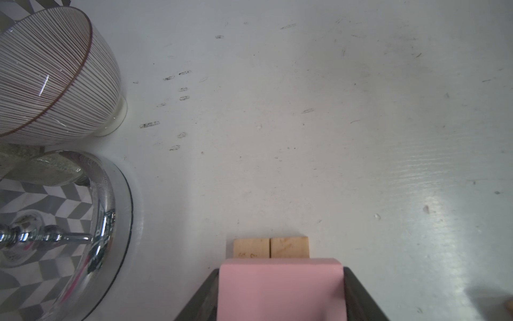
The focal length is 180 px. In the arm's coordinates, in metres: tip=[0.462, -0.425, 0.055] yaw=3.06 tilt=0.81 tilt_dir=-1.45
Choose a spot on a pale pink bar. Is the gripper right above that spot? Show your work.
Pale pink bar: at (280, 289)
Where the gripper would land: (275, 279)
Error right in the picture ≈ 0.005 m
Error up in the picture ≈ -0.001 m
Picture right, in the arm's axes = (cos(yaw), sin(yaw)) = (cos(3.06), sin(3.06)) = (-0.997, 0.082)
Picture up, in the arm's axes = (-sin(yaw), cos(yaw)) = (-0.082, -0.997)
Move = error right × picture right + error up × picture up = 0.005 × (-0.997, 0.082) + (-0.001) × (-0.082, -0.997) = (-0.005, 0.001) m
Target = tip + move = (0.462, -0.425) + (-0.005, 0.001) = (0.457, -0.424) m
Length of the move = √((-0.005)² + 0.001²) = 0.005 m
Lined up (within 0.02 m)? 0.005 < 0.02, so yes
